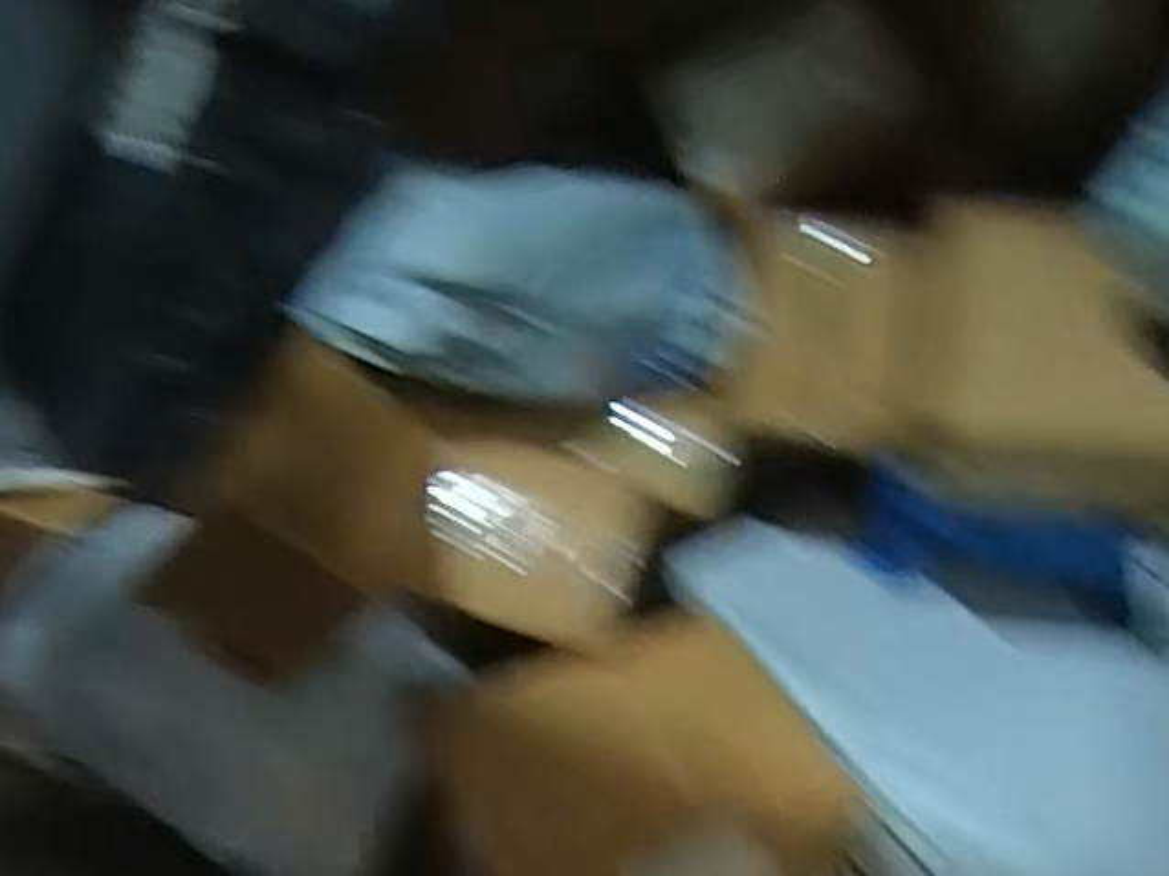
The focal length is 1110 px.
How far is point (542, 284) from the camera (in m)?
0.649
